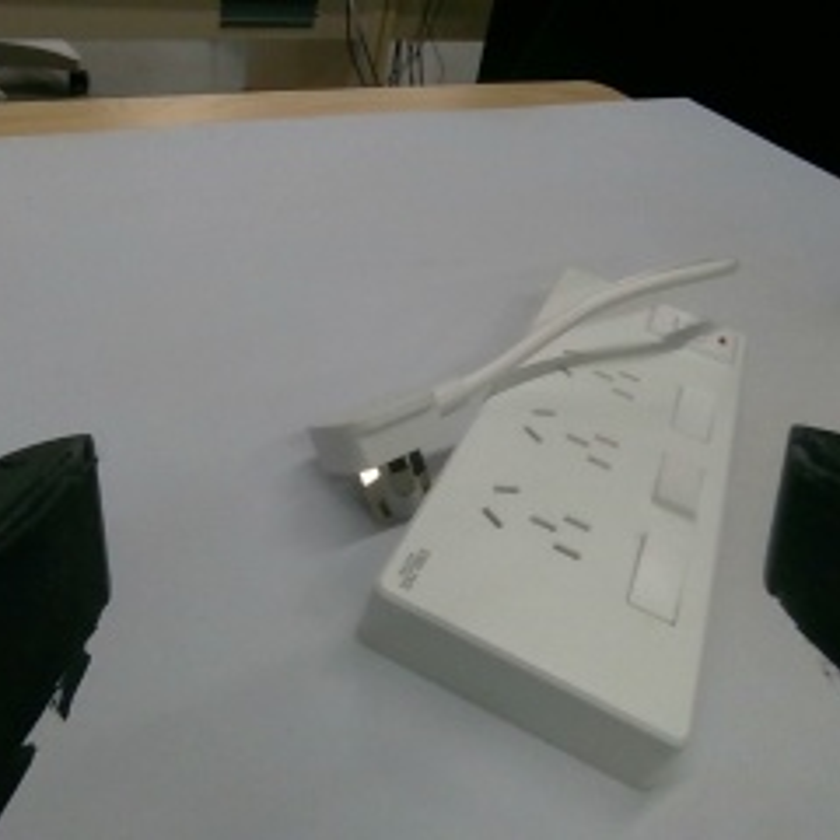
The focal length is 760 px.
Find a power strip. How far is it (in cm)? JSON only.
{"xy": [540, 600], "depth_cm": 20.5}
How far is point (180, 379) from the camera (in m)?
0.28
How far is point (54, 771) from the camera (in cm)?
17.4
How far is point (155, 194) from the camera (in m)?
0.39
